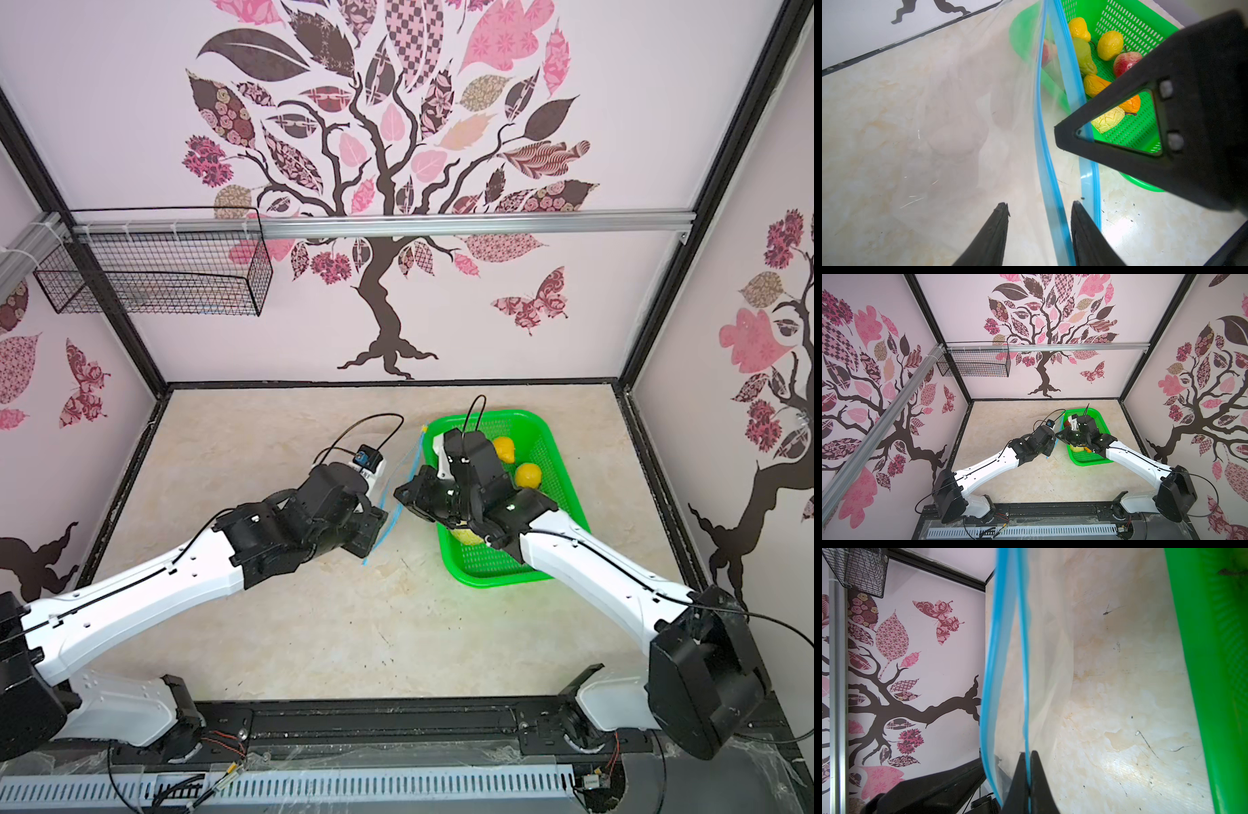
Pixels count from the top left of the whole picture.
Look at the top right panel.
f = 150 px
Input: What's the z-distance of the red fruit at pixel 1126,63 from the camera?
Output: 31.2 centimeters.
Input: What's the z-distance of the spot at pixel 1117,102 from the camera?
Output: 7.9 centimeters.
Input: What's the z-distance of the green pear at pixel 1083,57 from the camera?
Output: 30.7 centimeters.
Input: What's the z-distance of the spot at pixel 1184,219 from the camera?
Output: 26.5 centimeters.
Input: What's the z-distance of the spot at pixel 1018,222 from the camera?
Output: 26.2 centimeters.
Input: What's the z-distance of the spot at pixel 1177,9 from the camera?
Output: 45.7 centimeters.
